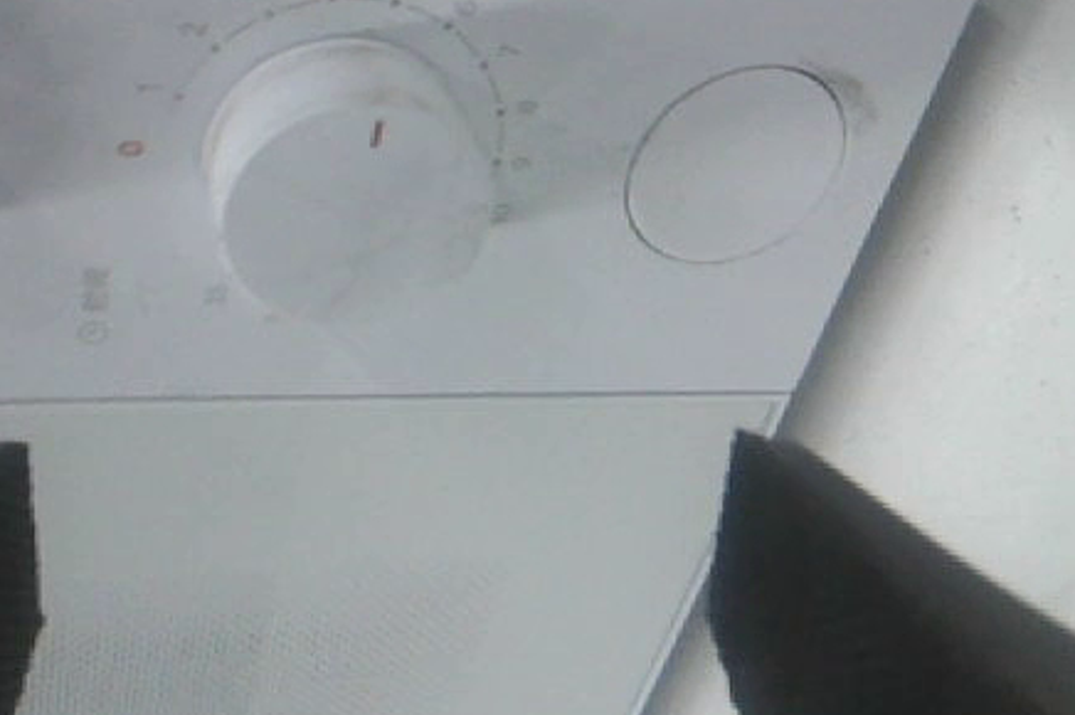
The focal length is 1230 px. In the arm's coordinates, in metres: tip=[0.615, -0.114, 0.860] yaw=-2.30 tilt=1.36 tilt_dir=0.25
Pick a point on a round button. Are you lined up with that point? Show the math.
Round button: at (346, 161)
Going straight down, the gripper lands: right of the image
Error right in the image ≈ -0.028 m
Error up in the image ≈ 0.045 m
Image right, in the arm's axes = (cos(yaw), sin(yaw)) = (cos(-2.30), sin(-2.30)) = (-0.666, -0.746)
Image up, in the arm's axes = (-sin(yaw), cos(yaw)) = (0.746, -0.666)
Move = error right × image right + error up × image up = -0.028 × (-0.666, -0.746) + 0.045 × (0.746, -0.666) = (0.052, -0.009) m
Goal = tip + move = (0.615, -0.114) + (0.052, -0.009) = (0.667, -0.123) m
Distance to move = √(0.052² + (-0.009)²) = 0.053 m
Lined up (within 0.02 m)? 0.053 ≥ 0.02, so no
